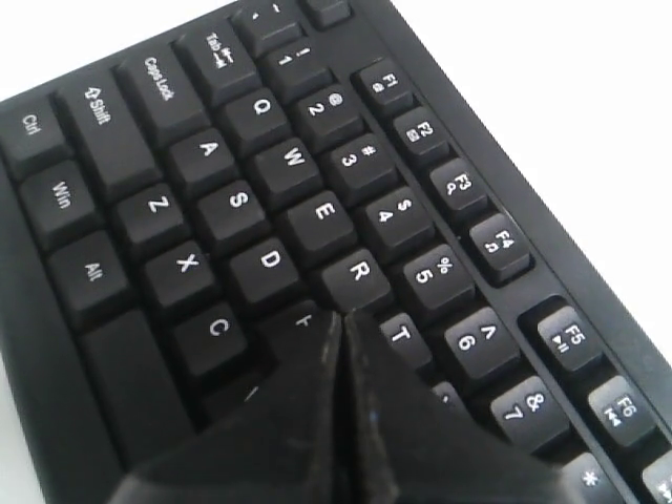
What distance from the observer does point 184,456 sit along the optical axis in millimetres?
60

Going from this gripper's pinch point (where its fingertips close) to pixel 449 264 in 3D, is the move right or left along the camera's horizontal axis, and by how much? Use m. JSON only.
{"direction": "right", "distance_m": 0.028}

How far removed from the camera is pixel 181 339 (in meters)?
0.13

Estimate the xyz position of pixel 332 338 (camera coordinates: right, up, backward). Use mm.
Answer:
(-1, -21, -99)

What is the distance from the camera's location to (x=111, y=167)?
0.467 ft

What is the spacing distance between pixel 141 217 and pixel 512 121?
0.401 ft

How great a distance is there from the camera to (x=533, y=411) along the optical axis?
0.12 metres

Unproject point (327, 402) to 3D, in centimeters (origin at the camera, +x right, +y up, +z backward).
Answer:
(-0.1, -2.6, -7.7)

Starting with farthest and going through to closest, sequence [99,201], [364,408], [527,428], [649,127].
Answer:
[649,127] → [99,201] → [527,428] → [364,408]

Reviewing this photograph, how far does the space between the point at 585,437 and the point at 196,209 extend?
11.1cm

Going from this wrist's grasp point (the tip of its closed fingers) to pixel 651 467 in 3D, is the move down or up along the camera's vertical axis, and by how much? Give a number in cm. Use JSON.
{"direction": "down", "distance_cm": 1.9}

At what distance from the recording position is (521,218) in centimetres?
14.0

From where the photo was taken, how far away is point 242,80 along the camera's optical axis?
0.15 metres

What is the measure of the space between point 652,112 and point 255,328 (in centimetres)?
15.1

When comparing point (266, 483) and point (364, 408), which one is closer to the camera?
point (266, 483)

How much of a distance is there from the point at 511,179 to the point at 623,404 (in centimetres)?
6.2

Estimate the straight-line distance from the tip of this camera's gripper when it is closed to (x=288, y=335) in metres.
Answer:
0.02

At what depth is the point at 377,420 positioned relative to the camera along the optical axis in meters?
0.07

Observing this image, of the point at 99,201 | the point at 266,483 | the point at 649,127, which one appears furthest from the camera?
the point at 649,127

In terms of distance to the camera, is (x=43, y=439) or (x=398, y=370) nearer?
(x=398, y=370)

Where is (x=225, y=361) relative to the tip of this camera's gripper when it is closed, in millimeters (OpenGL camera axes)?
(-28, 2, -5)

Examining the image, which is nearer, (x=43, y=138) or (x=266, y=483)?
(x=266, y=483)

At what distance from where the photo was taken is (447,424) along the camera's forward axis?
0.226 ft

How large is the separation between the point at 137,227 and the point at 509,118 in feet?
0.41

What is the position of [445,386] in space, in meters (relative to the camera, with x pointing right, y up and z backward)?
(0.026, -0.037, -0.123)

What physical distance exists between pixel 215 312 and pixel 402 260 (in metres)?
0.05

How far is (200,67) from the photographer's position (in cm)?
15.4
